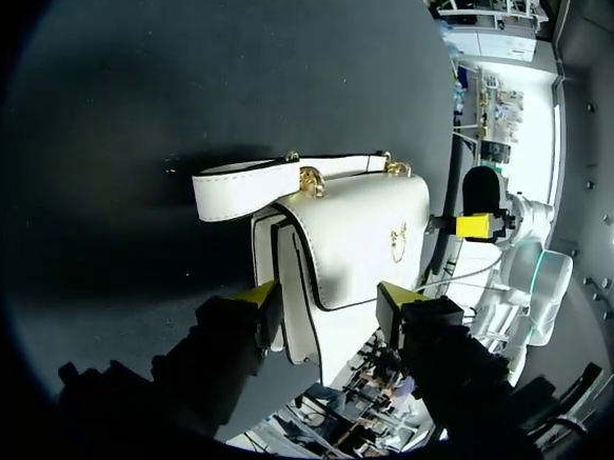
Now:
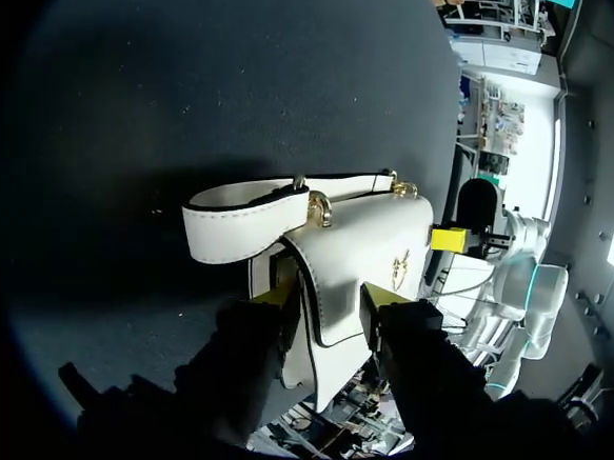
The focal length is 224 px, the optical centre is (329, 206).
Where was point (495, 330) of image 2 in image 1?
[505, 318]
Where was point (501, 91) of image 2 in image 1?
[499, 79]
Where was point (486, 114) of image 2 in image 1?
[484, 103]
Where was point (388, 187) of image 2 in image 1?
[382, 167]
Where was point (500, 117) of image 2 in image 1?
[499, 106]
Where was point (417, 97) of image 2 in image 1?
[410, 85]
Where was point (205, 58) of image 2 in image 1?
[205, 54]
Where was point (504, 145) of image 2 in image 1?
[505, 134]
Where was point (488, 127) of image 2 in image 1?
[487, 117]
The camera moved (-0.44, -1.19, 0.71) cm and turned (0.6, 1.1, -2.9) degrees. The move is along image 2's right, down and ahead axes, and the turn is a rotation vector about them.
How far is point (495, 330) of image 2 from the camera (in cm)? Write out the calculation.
Match in image 1: (505, 318)
Lens distortion: too large to triangulate
Depth ≈ 343.3 cm
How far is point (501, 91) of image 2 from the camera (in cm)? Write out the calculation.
Match in image 1: (499, 79)
Lens distortion: too large to triangulate
Depth ≈ 329.1 cm
